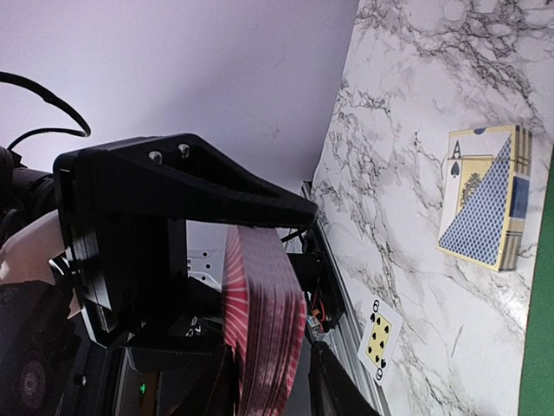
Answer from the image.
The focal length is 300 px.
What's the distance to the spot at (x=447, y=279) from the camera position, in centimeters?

roughly 20.6 cm

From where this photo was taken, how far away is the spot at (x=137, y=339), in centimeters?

roughly 12.2 cm

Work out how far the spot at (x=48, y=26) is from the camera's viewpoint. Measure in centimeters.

roughly 36.7 cm

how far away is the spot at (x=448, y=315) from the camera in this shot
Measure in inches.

roughly 7.8 in

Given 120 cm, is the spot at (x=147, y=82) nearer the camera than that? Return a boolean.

true

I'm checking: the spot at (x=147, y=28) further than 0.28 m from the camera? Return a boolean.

true

